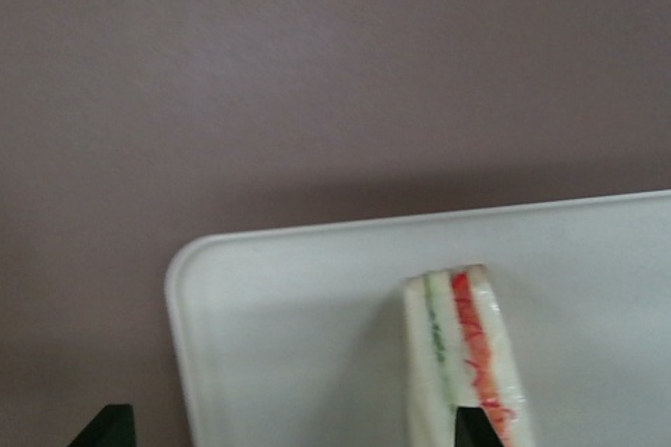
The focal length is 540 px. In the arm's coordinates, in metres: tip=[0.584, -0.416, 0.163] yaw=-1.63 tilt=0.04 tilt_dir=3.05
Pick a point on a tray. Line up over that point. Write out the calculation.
Tray: at (294, 358)
Spot straight below the gripper: (317, 273)
Gap right in the image: about -0.016 m
Gap up in the image: about -0.054 m
Image right, in the arm's axes = (cos(yaw), sin(yaw)) = (cos(-1.63), sin(-1.63)) = (-0.059, -0.998)
Image up, in the arm's axes = (-sin(yaw), cos(yaw)) = (0.998, -0.059)
Move = gap right * image right + gap up * image up = -0.016 * (-0.059, -0.998) + (-0.054) * (0.998, -0.059) = (-0.053, 0.019) m
Target = tip + move = (0.584, -0.416) + (-0.053, 0.019) = (0.531, -0.397) m
Distance to move = sqrt((-0.053)^2 + 0.019^2) = 0.056 m
Lined up before moving (within 0.02 m)? 0.056 >= 0.02, so no
